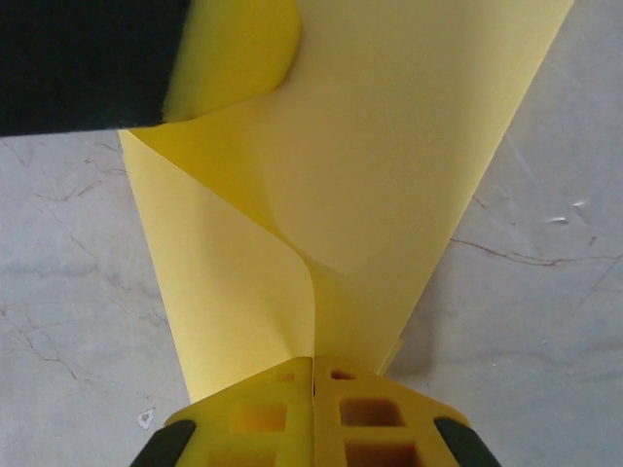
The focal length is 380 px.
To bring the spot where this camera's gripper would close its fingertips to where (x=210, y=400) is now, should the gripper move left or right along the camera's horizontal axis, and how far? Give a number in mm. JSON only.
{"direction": "left", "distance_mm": 19}

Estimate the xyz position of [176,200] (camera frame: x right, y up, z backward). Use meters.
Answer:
(-0.038, 0.010, -0.111)

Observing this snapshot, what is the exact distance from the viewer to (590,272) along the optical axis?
0.069 metres

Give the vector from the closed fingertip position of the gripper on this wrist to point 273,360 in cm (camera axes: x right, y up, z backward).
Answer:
(-1.1, 0.2, -0.9)

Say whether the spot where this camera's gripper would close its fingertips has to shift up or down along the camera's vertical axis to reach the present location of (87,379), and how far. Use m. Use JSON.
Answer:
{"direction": "down", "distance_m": 0.019}

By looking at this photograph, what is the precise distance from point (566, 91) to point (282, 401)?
0.076m

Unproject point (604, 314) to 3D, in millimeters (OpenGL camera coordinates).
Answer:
(54, -14, -68)

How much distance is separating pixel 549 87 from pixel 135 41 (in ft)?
0.227

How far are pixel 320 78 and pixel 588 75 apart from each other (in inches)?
1.98

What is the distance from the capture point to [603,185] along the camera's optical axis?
66 millimetres

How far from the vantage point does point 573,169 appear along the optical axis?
68 millimetres

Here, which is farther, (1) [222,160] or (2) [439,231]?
(1) [222,160]

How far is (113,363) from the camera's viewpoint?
0.133 metres

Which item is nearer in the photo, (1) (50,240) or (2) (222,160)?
(2) (222,160)

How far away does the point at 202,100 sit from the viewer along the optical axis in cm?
6.3

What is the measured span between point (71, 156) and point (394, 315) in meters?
0.120

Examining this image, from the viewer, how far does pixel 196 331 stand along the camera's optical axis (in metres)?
0.113

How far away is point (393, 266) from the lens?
8.3cm

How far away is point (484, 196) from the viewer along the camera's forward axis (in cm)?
7.5

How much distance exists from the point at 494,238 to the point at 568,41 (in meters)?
0.037

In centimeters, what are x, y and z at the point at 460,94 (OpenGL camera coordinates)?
(3.0, 2.7, -7.3)

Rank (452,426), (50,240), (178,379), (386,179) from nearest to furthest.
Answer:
1. (452,426)
2. (386,179)
3. (178,379)
4. (50,240)

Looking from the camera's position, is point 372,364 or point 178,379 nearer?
point 372,364

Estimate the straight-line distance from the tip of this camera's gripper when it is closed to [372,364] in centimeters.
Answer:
1.5

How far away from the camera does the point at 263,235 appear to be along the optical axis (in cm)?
9.8

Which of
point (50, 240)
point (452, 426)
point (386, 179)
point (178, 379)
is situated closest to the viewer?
point (452, 426)

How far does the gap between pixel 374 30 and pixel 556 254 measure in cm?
5.7
